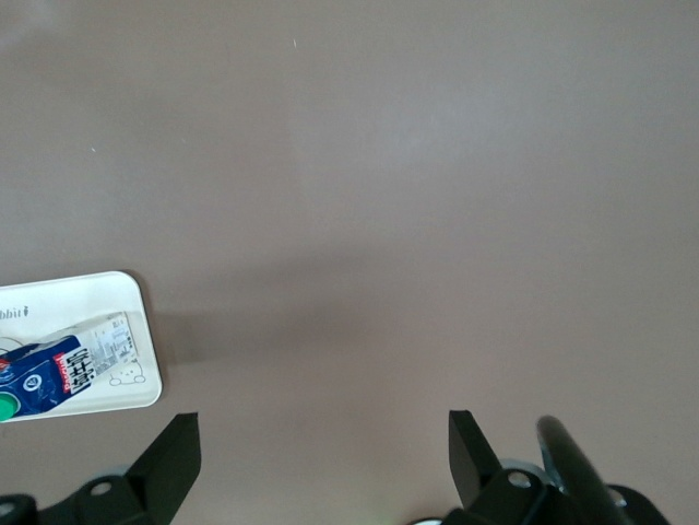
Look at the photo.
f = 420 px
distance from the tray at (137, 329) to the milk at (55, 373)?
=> 0.152 m
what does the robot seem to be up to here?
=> probably moving a carton on or off a tray
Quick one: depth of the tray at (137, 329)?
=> 0.644 m
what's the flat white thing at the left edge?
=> a white tray
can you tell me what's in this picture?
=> a blue and white carton with a green cap lies on a white tray at the left of a plain grey-brown surface, with dark gripper parts along the bottom edge.
